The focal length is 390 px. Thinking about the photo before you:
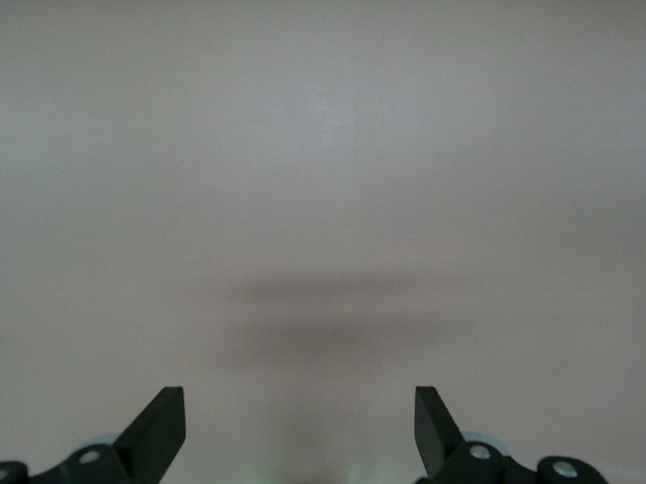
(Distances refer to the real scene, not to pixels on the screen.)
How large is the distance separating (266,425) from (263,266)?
0.846 feet

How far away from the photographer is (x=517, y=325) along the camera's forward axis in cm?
59.4

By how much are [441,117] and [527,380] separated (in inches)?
16.64

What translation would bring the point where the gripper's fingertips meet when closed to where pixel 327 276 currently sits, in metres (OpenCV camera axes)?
(0.012, -0.017, 0.425)

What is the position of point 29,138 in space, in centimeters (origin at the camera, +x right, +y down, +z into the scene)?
(-41.8, -15.2, 54.7)

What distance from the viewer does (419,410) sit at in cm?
14.3

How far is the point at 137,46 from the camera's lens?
0.52 m

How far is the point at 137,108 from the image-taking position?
536 millimetres

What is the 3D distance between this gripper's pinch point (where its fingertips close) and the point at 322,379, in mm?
474

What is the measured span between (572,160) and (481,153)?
0.421 feet

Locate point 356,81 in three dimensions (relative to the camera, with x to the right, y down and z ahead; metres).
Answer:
(0.041, -0.222, 0.524)

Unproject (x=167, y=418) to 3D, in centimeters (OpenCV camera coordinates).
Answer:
(-5.5, 6.0, 13.5)

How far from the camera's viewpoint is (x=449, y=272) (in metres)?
0.58

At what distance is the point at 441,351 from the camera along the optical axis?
0.60 m

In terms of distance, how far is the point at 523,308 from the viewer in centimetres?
58.9

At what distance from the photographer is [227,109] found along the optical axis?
0.54 metres

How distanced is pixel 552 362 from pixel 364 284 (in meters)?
0.32

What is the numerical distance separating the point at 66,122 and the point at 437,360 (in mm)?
644

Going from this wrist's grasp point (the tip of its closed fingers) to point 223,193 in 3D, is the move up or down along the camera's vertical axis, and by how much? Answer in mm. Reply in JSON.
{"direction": "up", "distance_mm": 138}

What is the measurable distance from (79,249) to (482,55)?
636 mm

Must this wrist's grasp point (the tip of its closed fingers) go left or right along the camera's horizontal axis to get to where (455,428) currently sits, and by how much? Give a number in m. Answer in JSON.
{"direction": "right", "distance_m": 0.050}

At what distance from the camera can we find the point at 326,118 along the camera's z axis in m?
0.53
